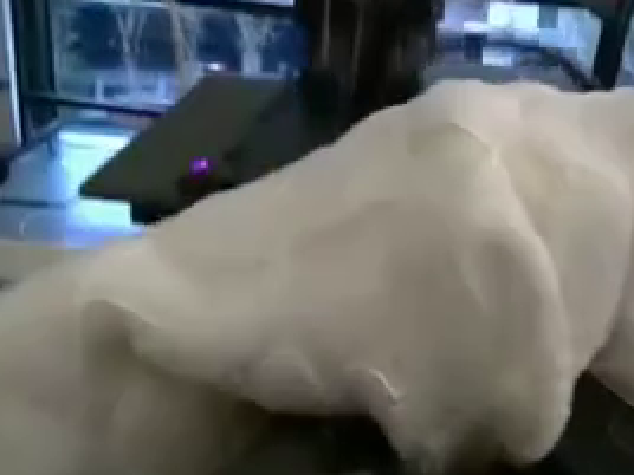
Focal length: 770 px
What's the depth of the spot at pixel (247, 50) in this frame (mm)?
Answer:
about 3077 millimetres
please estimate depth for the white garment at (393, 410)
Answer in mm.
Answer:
about 75 millimetres
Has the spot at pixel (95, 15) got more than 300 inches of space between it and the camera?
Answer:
no
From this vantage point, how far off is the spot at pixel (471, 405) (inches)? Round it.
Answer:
about 3 inches
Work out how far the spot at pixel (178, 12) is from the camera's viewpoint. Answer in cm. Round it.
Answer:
about 310 centimetres
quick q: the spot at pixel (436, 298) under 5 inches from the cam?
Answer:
yes
